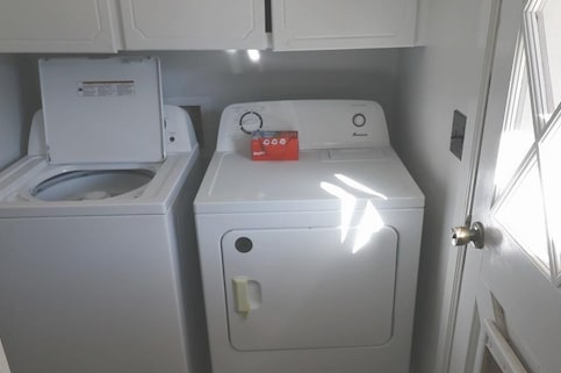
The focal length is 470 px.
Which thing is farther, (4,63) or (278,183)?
(4,63)

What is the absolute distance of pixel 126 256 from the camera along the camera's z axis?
5.08ft

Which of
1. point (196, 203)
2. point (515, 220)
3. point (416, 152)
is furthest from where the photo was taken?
point (416, 152)

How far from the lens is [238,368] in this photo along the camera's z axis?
1.74 m

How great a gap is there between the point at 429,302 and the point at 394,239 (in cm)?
35

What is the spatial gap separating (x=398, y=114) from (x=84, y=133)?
1.33 m

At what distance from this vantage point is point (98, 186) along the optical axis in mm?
2018

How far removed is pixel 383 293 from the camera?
1604 mm

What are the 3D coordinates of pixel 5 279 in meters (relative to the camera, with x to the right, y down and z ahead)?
(-0.90, 0.31, 1.59)

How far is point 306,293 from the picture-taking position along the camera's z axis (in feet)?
5.22

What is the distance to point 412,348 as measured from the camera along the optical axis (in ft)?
6.41

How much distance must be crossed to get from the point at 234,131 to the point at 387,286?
33.6 inches

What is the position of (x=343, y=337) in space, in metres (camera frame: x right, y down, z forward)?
(0.22, 0.54, 1.68)

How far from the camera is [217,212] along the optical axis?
1.48 metres

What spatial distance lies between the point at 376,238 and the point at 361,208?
119 mm

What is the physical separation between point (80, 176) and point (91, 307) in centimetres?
59

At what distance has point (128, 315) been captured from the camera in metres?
1.64

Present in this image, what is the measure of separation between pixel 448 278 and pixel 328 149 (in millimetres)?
752

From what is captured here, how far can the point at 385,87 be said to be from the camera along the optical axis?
84.0 inches

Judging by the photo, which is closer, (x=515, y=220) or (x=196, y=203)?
(x=515, y=220)

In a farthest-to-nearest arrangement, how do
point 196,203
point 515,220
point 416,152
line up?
point 416,152, point 196,203, point 515,220

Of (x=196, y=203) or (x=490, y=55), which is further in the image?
(x=196, y=203)

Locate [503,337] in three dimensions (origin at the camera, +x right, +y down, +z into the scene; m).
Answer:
(0.47, 0.32, 0.98)
